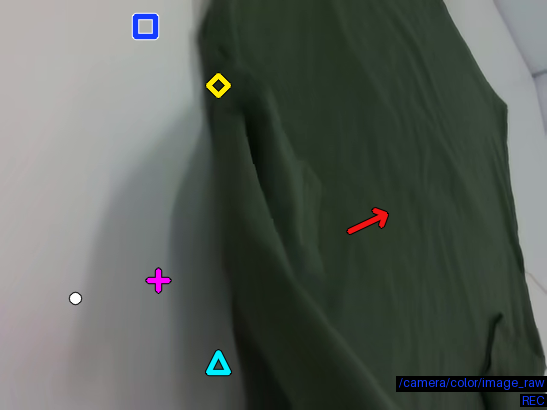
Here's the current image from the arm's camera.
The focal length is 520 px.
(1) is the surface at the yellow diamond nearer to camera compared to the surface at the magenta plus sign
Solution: No
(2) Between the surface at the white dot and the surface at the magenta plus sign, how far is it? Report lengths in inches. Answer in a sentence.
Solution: The distance from the surface at the magenta plus sign to the surface at the white dot is 1.4 in.
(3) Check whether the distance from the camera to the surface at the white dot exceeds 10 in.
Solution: No
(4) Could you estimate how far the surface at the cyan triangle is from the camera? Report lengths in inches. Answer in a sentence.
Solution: The surface at the cyan triangle appears at a camera distance of 8.6 in.
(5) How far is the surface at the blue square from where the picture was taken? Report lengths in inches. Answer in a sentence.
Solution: In camera coordinates, the surface at the blue square has a depth of 9.4 in.
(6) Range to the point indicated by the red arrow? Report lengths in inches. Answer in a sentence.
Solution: The point indicated by the red arrow sits 14.8 in from the camera.
